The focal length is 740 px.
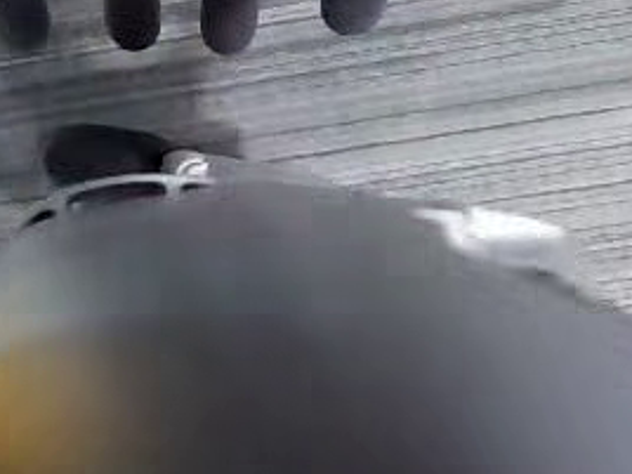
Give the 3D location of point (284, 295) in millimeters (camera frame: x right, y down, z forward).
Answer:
(-5, 9, 115)

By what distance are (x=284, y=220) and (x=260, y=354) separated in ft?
0.11

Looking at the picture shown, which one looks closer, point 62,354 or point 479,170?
point 62,354

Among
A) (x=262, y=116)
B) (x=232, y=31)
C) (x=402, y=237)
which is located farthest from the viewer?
(x=262, y=116)

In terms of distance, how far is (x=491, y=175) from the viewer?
0.63m

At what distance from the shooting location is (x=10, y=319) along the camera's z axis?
0.354 ft

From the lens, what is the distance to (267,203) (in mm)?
140

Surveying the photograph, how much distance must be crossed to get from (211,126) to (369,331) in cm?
47.1

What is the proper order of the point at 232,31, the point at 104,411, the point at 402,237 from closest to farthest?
the point at 104,411 → the point at 402,237 → the point at 232,31

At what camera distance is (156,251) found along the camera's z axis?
0.12 meters

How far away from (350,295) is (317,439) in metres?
0.03

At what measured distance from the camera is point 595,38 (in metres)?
0.63

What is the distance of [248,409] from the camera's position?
9.9cm

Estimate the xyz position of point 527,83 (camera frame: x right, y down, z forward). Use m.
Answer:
(0.156, -0.119, 0.623)

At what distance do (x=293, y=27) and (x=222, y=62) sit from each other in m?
0.06

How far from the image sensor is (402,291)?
119 millimetres

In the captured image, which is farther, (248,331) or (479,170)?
(479,170)

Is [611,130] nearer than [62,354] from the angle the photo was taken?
No

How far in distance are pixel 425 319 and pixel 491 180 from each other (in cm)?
52.9

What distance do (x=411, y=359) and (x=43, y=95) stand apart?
0.46m

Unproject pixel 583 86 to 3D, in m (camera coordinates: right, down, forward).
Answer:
(0.197, -0.118, 0.633)

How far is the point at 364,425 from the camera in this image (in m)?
0.10

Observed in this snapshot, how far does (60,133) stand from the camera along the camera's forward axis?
517 mm
